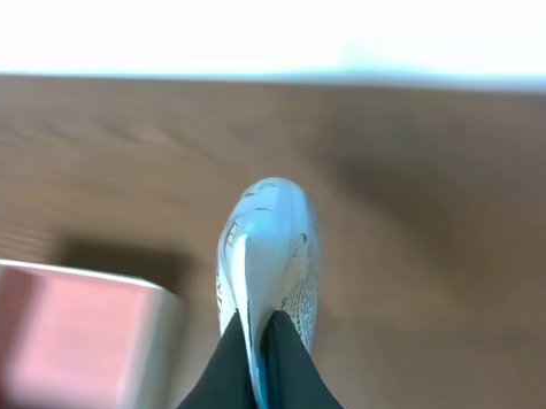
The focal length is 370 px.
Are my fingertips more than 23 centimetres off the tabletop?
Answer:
yes
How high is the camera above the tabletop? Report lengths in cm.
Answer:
The camera is 45.4 centimetres above the tabletop.
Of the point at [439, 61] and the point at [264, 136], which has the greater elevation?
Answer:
Of the point at [439, 61] and the point at [264, 136], the point at [439, 61] is higher.
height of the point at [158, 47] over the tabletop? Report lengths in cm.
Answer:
The point at [158, 47] is 4.6 centimetres above the tabletop.
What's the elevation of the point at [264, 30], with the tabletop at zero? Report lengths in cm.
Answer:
The point at [264, 30] is 7.5 centimetres above the tabletop.
